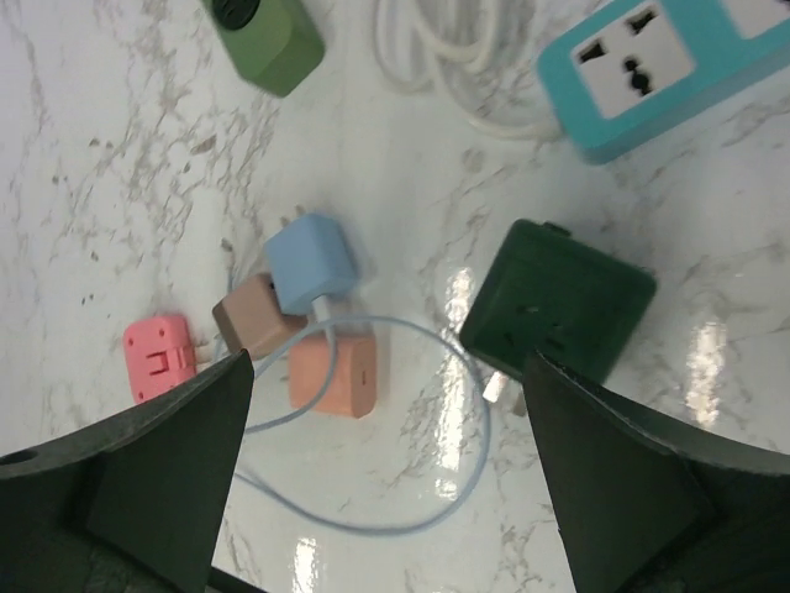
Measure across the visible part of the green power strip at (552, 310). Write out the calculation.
True size ≈ 5.5 cm
Edge pixels: (486, 276), (623, 347)
Size in pixels = sqrt((623 - 486)^2 + (347 - 276)^2) = 154 px
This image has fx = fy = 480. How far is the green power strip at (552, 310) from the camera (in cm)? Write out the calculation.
Distance from the camera = focal length * true size / size in pixels = 480 * 5.5 / 154 = 17.1 cm
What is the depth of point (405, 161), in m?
0.26
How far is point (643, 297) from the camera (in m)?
0.17
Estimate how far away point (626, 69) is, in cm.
18.4
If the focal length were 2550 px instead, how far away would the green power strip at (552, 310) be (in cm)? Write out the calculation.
Distance from the camera = focal length * true size / size in pixels = 2550 * 5.5 / 154 = 91.1 cm
